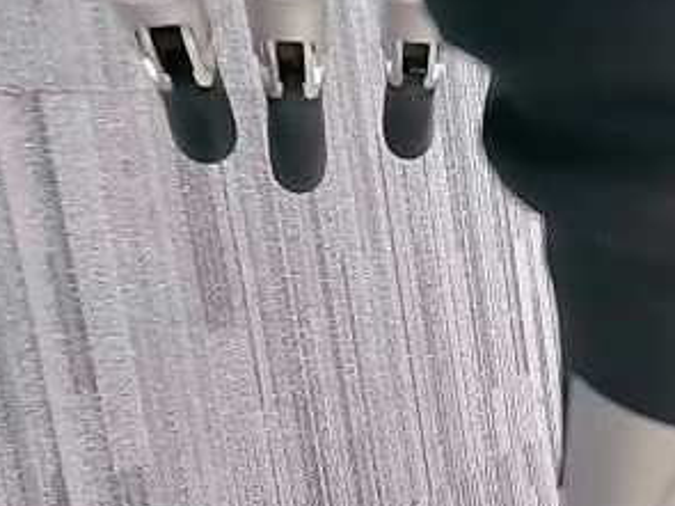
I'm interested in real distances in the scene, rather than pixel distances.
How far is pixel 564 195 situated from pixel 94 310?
581 mm

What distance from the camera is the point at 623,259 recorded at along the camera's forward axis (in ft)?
0.202

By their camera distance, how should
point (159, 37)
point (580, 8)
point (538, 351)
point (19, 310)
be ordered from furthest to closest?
1. point (538, 351)
2. point (19, 310)
3. point (159, 37)
4. point (580, 8)

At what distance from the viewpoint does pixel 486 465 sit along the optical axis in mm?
831

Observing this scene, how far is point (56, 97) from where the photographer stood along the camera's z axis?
0.593 metres

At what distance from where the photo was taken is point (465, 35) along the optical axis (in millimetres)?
67

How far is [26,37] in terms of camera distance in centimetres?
58.0

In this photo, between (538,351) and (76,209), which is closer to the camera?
(76,209)

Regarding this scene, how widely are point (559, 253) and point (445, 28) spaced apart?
0.025m

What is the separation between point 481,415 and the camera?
2.735 ft

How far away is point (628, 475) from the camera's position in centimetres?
7.1

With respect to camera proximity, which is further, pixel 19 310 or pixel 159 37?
pixel 19 310

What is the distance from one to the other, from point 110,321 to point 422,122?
1.609ft

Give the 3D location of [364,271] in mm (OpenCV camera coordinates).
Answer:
(30, 21, 754)

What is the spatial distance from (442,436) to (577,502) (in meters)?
0.750

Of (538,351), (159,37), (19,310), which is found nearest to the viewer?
(159,37)

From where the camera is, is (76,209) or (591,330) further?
(76,209)

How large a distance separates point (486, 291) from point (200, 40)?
0.739m

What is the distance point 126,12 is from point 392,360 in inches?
25.98

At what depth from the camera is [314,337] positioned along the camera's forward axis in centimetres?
71.8

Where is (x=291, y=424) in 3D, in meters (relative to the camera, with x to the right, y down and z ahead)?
(-0.046, 0.175, 0.697)

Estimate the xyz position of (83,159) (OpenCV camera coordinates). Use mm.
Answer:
(-208, -76, 604)

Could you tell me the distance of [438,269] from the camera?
2.661ft
